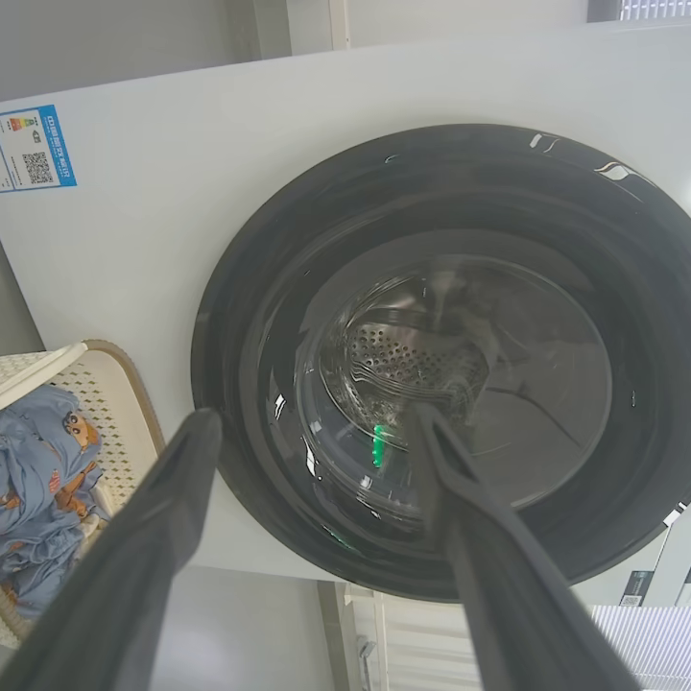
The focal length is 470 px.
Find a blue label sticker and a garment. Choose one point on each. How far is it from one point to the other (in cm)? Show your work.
Blue label sticker: pixel (16, 142), depth ≈ 38.2 cm
Garment: pixel (30, 466), depth ≈ 40.8 cm
Gap in the image plane ≈ 27.6 cm
Depth gap = 40.8 − 38.2 = 2.6 cm
Straight-line distance = √(gap in the image plane² + depth gap²) = √(27.6² + 2.6²) = 27.7 cm
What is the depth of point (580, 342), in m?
0.395
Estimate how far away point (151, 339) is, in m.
0.452
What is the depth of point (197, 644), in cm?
88.1
